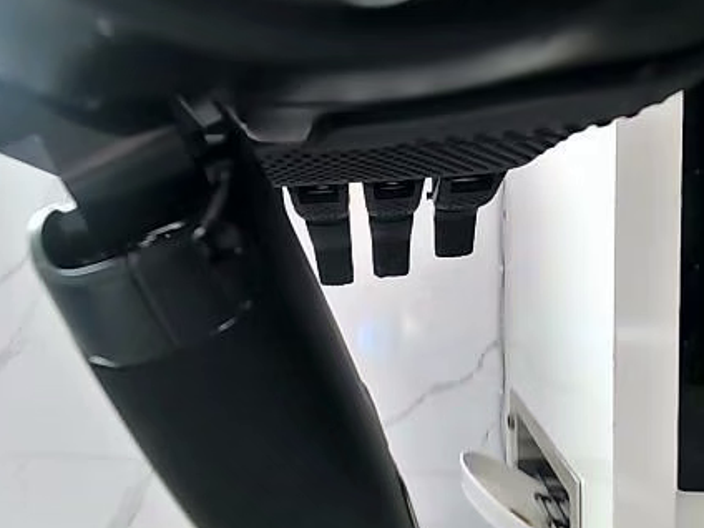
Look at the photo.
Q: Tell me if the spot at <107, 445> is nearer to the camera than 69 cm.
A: nope
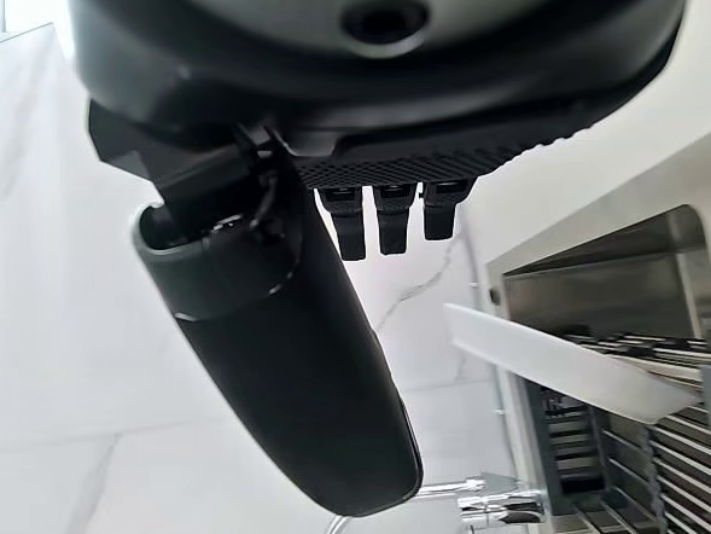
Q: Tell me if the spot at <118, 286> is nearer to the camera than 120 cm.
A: yep
